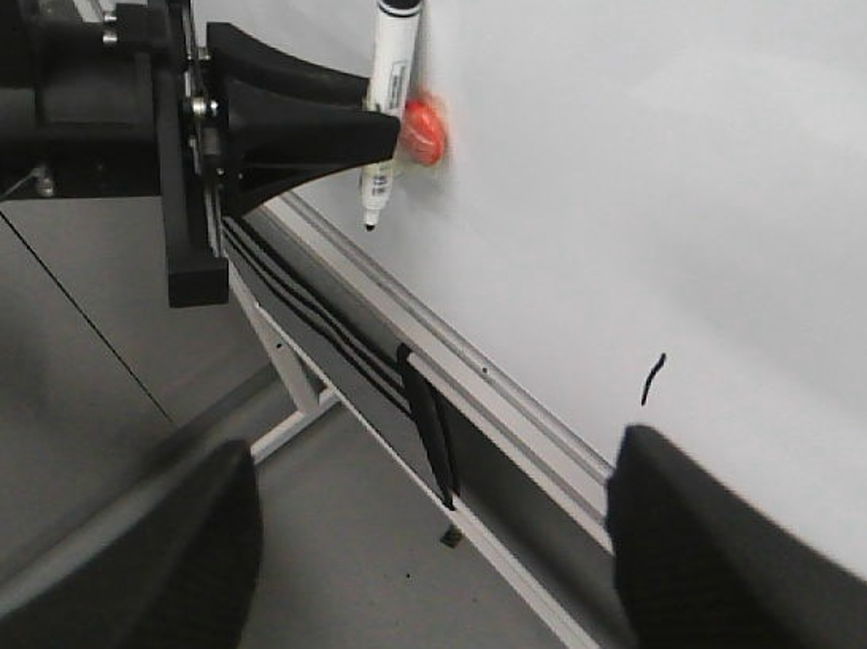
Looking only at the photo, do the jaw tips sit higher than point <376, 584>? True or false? True.
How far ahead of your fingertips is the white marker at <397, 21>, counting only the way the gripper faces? Looks like 7.4 inches.
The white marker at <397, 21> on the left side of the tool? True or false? True.
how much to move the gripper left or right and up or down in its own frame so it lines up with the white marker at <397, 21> Shift 0.5 inches left and 2.3 inches up.
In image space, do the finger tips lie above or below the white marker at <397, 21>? The finger tips appear below the white marker at <397, 21> in the picture.
